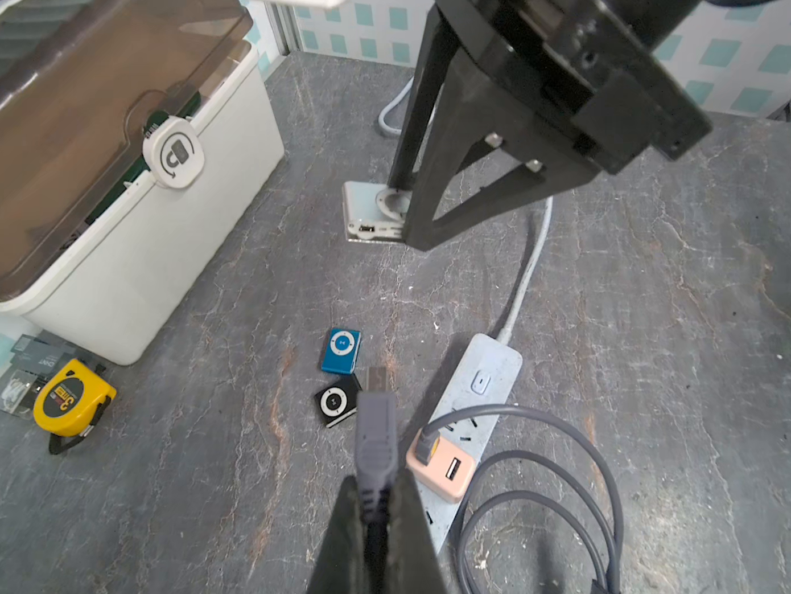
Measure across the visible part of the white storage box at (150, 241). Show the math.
Real size ≈ 30.8 cm
Endpoints: (48, 330), (278, 131)
Size in the image = √((278 - 48)² + (330 - 131)²) = 304 px
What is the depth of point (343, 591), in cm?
6.2
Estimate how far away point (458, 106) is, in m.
0.121
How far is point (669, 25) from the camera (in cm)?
11.3
